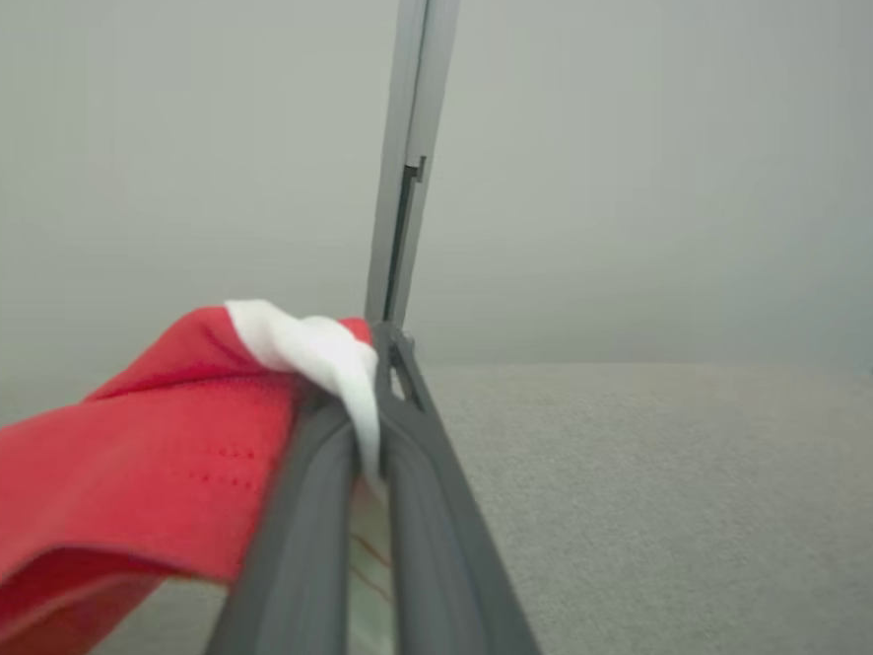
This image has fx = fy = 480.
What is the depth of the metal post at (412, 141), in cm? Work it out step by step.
Real size ≈ 6.3 cm
Edges: (385, 137), (434, 145)
Size in the image = √((434 - 385)² + (145 - 137)²) = 50 px
Distance = focal length · real size / size in the image = 480 · 6.3 / 50 = 60.5 cm
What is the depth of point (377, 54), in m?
0.553
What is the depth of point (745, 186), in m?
0.708
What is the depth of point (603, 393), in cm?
42.3
